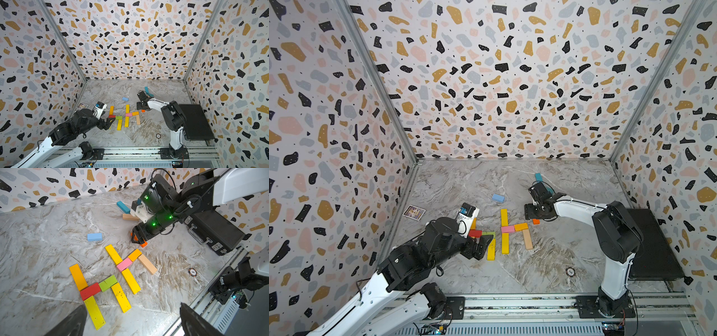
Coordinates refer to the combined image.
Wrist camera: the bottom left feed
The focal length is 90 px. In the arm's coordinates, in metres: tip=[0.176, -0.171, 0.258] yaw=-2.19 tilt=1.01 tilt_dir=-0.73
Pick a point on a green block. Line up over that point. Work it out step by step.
Green block: pixel (108, 283)
Where the gripper would land: (119, 313)
Gap right in the picture ≈ -0.046 m
Gap up in the picture ≈ 0.085 m
Picture right, in the arm's axes = (cos(yaw), sin(yaw)) = (cos(-2.19), sin(-2.19)) = (-0.580, -0.814)
Picture up, in the arm's axes = (-sin(yaw), cos(yaw)) = (0.814, -0.580)
Move = gap right · picture right + gap up · picture up = -0.046 · (-0.580, -0.814) + 0.085 · (0.814, -0.580) = (0.096, -0.012) m
New position = tip + move = (0.176, -0.171) + (0.096, -0.012) = (0.272, -0.183) m
Distance to move = √(0.096² + (-0.012)²) = 0.097 m
Lined up already (within 0.02 m)? 0.097 ≥ 0.02, so no
